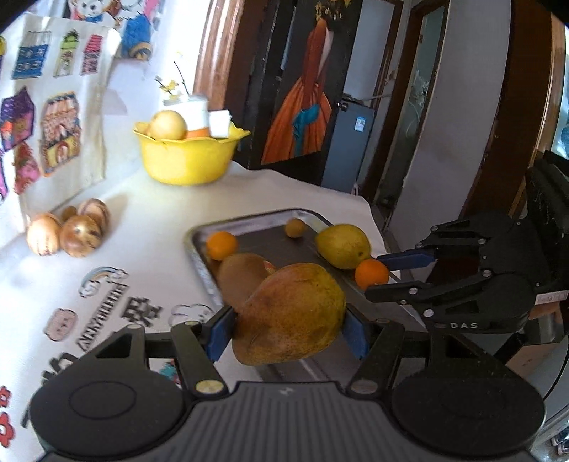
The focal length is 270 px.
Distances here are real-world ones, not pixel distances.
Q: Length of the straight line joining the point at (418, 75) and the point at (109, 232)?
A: It's about 247.7 centimetres.
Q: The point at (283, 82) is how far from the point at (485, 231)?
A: About 81.7 centimetres, straight-line.
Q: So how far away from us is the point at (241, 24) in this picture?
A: That's 41.3 centimetres.
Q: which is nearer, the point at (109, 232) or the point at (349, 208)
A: the point at (109, 232)
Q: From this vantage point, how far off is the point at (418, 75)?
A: It's about 173.4 centimetres away.
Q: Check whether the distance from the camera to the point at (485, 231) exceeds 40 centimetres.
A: No.
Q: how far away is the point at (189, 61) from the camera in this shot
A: Its depth is about 43.6 centimetres.
